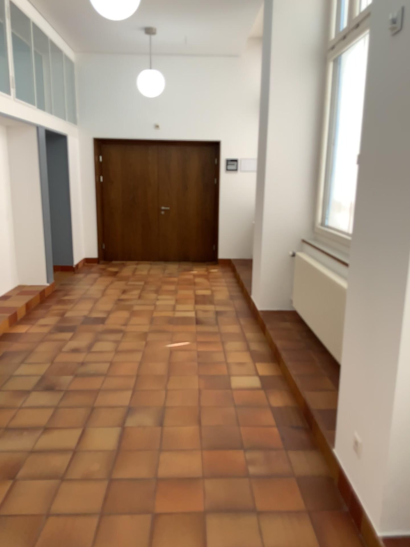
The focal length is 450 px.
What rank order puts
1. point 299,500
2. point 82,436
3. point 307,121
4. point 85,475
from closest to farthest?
point 299,500, point 85,475, point 82,436, point 307,121

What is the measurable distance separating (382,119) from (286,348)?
8.17ft

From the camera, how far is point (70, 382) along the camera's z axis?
3436mm

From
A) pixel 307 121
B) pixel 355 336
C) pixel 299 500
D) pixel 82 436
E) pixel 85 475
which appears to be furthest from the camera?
pixel 307 121

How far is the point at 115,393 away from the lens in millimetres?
3292

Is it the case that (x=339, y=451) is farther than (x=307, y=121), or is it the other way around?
(x=307, y=121)

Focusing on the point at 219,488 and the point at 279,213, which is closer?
the point at 219,488

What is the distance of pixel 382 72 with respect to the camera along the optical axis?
5.99ft

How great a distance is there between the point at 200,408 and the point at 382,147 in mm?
2073

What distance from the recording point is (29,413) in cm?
300

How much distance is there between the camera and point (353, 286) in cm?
204

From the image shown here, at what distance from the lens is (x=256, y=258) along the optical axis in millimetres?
4960

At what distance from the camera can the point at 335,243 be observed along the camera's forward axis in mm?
4311

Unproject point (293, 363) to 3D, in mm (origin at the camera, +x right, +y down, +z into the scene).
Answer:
(714, 732, 3640)

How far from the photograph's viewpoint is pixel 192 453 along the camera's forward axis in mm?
2606

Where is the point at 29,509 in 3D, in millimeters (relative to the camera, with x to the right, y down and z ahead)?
(-836, 1123, 2142)

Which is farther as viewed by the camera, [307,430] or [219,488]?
[307,430]

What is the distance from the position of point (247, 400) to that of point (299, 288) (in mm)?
1664

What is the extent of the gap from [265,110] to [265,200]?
93 cm

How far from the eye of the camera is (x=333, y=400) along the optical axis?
305 cm

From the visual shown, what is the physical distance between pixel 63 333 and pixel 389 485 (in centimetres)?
340

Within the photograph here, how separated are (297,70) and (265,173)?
3.56 ft

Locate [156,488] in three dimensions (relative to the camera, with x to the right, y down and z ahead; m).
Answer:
(-0.25, 1.11, 2.32)
